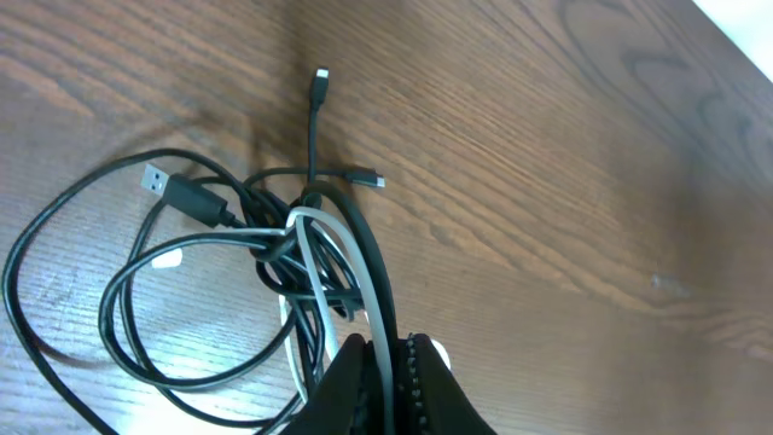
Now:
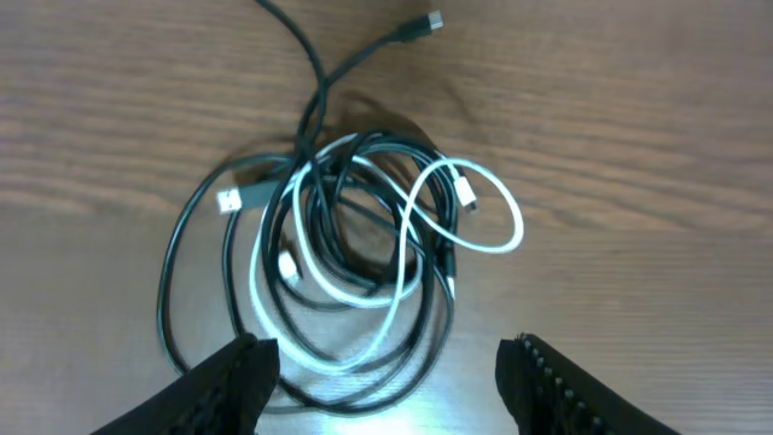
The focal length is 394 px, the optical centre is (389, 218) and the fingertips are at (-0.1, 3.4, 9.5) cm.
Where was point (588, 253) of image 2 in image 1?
[446, 267]
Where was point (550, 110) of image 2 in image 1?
[452, 145]
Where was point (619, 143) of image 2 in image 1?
[491, 189]
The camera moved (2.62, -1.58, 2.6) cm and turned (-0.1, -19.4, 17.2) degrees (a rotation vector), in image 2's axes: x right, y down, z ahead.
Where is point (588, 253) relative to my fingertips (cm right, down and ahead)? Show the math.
In image 1: (446, 267)
Lens distortion: small
Corrected for the turn = (446, 267) rotated by (0.1, 19.4, -17.2) degrees = (607, 229)
Disparity in y = 229 - 253 = -24 px
Pixels from centre = 229 - 218 = 11 px
Depth = (focal length · move down - pixels from centre · move ahead) / disparity = (394 · (-1.58) - 11 · 2.6) / (-24) = (-622.52 - 28.6) / (-24) = -651.12 / (-24) = 27.1 cm
Right of the camera ≈ 13.8 cm
Down from the camera ≈ 2.4 cm
From the fingertips = (right, down, depth) - fingertips = (13.8, 2.4, 27.1) - (-0.1, 3.4, 9.5) = (13.9, -1.0, 17.6) cm
Between the fingers? no
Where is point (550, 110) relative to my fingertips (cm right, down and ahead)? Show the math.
In image 1: (452, 145)
Lens distortion: small
Corrected for the turn = (452, 145) rotated by (0.1, 19.4, -17.2) degrees = (571, 98)
Disparity in x = 571 - 550 = 21 px
Pixels from centre = 571 - 389 = 182 px
Depth = (focal length · move right - pixels from centre · move ahead) / disparity = (394 · 2.62 - 182 · 2.6) / 21 = (1032.28 - 473.2) / 21 = 559.08 / 21 = 26.6 cm
Right of the camera = (x - centre x) · depth / focal length = (550 - 389) · 26.6 / 394 = 10.9 cm
Down from the camera = (y - centre y) · depth / focal length = (110 - 218) · 26.6 / 394 = -7.3 cm
From the fingertips = (right, down, depth) - fingertips = (10.9, -7.3, 26.6) - (-0.1, 3.4, 9.5) = (11.0, -10.7, 17.1) cm
Between the fingers? no
